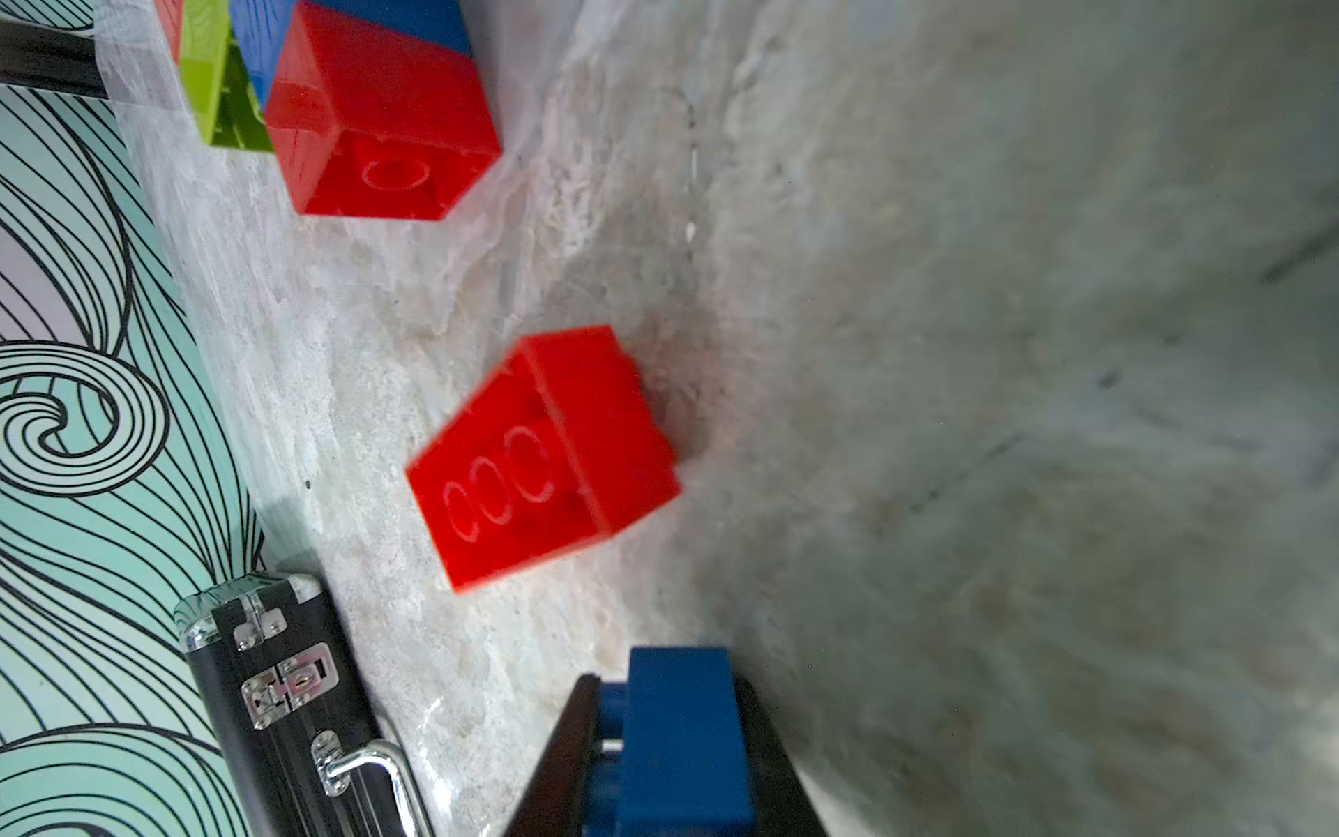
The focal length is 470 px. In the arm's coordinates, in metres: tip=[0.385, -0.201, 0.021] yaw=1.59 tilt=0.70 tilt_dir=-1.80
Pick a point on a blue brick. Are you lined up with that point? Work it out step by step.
Blue brick: pixel (682, 748)
Going straight down, the gripper lands at: (692, 659)
Gap right in the image ≈ 0.016 m (measured parallel to the ground, though from here the point appears left of the landing spot)
Gap up in the image ≈ 0.012 m (measured parallel to the ground, though from here the point appears below the landing spot)
Image right, in the arm's axes = (cos(yaw), sin(yaw)) = (cos(1.59), sin(1.59)) = (-0.019, 1.000)
Image up, in the arm's axes = (-sin(yaw), cos(yaw)) = (-1.000, -0.019)
Move = gap right · image right + gap up · image up = 0.016 · (-0.019, 1.000) + 0.012 · (-1.000, -0.019) = (-0.012, 0.016) m
Goal = tip + move = (0.385, -0.201) + (-0.012, 0.016) = (0.373, -0.185) m
Length of the move = √((-0.012)² + 0.016²) = 0.02000 m
Lined up (within 0.02 m)? 0.02000 ≥ 0.02, so no
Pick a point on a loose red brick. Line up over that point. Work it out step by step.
Loose red brick: pixel (549, 448)
Going straight down, the gripper lands at: (692, 659)
Gap right in the image ≈ -0.011 m
Gap up in the image ≈ 0.050 m
Image right, in the arm's axes = (cos(yaw), sin(yaw)) = (cos(1.59), sin(1.59)) = (-0.019, 1.000)
Image up, in the arm's axes = (-sin(yaw), cos(yaw)) = (-1.000, -0.019)
Move = gap right · image right + gap up · image up = -0.011 · (-0.019, 1.000) + 0.050 · (-1.000, -0.019) = (-0.050, -0.012) m
Goal = tip + move = (0.385, -0.201) + (-0.050, -0.012) = (0.335, -0.213) m
Length of the move = √((-0.050)² + (-0.012)²) = 0.051 m
Already lined up (within 0.02 m)? 0.051 ≥ 0.02, so no
